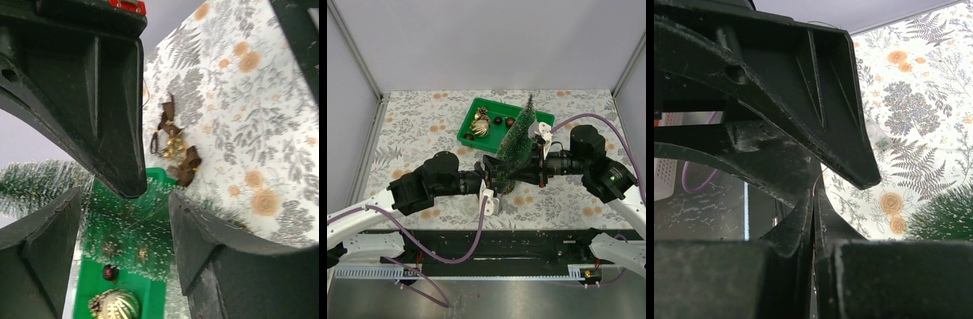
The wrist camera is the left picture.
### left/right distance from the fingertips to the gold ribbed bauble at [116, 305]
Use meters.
Left by 0.019 m.

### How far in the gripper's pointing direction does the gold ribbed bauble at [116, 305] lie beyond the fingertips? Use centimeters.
2.9 cm.

